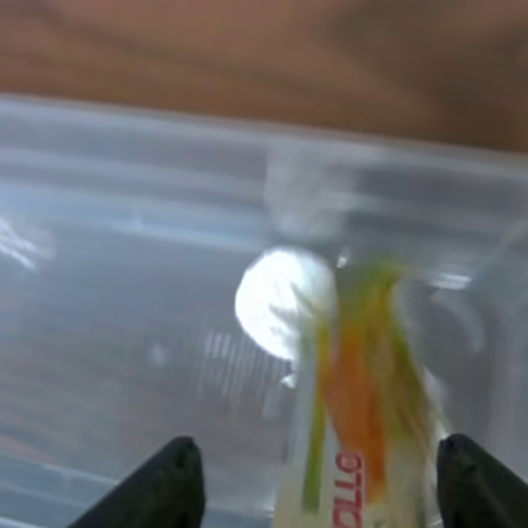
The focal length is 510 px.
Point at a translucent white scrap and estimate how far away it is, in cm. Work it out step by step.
Position in the image: (285, 292)
Endpoints: (250, 336), (319, 257)
Span in pixels = √((319 - 250)² + (336 - 257)²) = 105 px
True span ≈ 4.5 cm
Depth = focal length · true span / span in pixels = 510 · 4.5 / 105 = 21.9 cm
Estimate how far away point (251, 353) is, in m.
0.230
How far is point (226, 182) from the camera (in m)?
0.234
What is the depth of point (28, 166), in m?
0.249
